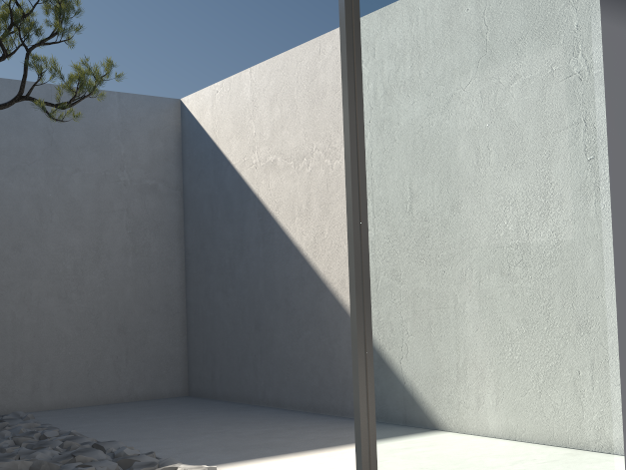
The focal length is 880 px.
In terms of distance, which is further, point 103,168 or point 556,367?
point 103,168

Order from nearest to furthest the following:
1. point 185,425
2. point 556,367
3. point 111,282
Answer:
point 556,367, point 185,425, point 111,282

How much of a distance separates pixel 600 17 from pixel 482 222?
2.57ft

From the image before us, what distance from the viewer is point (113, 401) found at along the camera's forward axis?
7683 millimetres

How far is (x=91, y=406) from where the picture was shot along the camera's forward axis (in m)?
7.51

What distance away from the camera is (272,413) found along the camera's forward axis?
257 inches

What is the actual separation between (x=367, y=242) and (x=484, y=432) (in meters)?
0.57

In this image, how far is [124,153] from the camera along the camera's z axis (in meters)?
7.94

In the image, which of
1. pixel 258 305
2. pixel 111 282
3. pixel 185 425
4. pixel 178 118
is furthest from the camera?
pixel 178 118

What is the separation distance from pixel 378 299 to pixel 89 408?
5.92 m

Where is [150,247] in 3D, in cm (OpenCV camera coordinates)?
(-147, 12, 801)

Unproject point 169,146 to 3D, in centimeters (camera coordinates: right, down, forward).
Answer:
(-132, -82, 820)

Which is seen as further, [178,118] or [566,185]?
[178,118]

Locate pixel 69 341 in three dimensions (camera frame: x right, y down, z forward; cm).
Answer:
(-206, 90, 751)

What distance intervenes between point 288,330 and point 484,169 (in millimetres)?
4725

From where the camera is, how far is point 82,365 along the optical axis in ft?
24.8

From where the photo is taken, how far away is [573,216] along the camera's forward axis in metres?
2.35

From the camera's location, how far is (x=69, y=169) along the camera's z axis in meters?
7.64

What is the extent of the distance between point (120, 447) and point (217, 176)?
3176 mm

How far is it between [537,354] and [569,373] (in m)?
0.13

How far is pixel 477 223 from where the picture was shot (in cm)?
214

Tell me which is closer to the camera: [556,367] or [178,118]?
[556,367]

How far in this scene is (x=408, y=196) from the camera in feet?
6.62
